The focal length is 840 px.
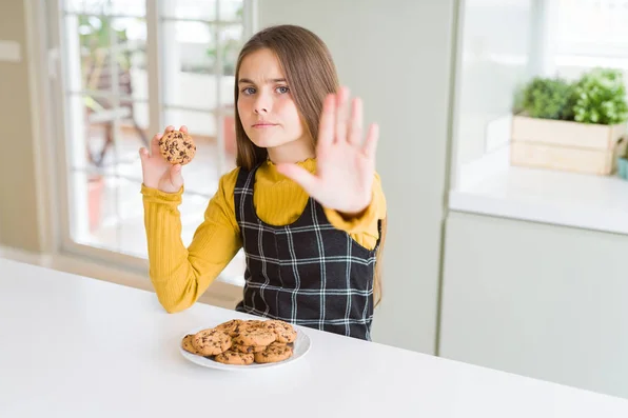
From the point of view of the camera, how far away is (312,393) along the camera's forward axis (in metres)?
1.22

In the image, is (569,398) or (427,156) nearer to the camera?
(569,398)

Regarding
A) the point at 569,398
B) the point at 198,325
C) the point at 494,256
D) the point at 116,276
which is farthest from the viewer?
the point at 116,276

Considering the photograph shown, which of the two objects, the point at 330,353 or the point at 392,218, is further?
the point at 392,218

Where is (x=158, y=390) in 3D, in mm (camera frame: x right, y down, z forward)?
(-228, 266, 1232)

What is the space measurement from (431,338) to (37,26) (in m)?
2.14

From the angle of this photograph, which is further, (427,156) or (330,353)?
(427,156)

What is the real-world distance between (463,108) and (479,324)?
0.65 meters

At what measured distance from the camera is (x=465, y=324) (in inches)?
101

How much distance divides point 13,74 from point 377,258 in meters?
2.45

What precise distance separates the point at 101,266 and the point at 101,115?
1.21 meters

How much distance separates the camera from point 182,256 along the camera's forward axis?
5.41 feet

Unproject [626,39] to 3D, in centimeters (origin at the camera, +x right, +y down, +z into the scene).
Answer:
(105, -57, 281)

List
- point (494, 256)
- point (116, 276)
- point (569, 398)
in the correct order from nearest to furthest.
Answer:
point (569, 398), point (494, 256), point (116, 276)

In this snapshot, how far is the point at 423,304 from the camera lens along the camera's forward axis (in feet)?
8.63

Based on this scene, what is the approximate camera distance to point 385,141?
2596 millimetres

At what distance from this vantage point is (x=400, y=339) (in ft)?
8.91

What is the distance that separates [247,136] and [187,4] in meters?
5.30

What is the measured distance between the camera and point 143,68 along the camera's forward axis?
713cm

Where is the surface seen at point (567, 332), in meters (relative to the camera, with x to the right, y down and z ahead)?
(0.72, 0.35, 2.40)

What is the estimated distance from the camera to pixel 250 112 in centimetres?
161

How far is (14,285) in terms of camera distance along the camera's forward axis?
5.56 ft

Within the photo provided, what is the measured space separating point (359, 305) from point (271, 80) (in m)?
0.49
